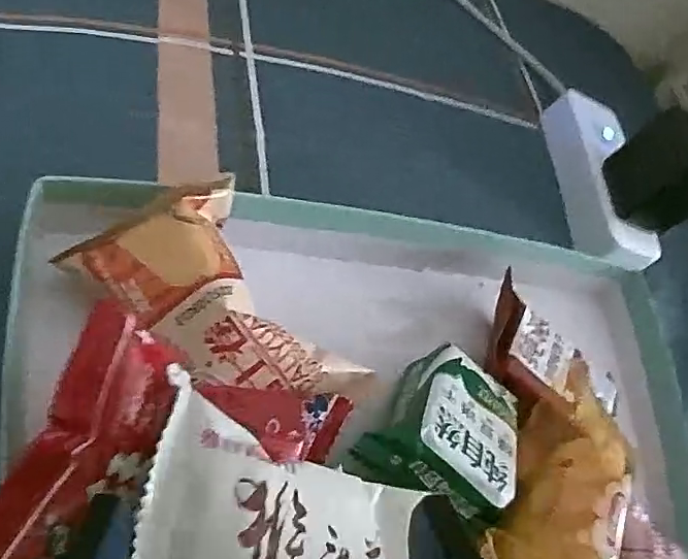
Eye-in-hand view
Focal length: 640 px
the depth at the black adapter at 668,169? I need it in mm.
It's 308 millimeters away.
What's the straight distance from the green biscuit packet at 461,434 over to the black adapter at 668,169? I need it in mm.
Roughly 209 millimeters in a straight line.
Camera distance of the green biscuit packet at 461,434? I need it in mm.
Its depth is about 197 millimeters.
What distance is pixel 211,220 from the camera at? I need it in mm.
Depth: 193 millimeters.
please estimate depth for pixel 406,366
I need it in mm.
About 244 millimeters.
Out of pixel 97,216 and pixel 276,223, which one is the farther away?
That's pixel 276,223.
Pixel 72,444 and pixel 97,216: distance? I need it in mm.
It's about 94 millimeters.
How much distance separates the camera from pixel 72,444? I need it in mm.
138 millimeters.
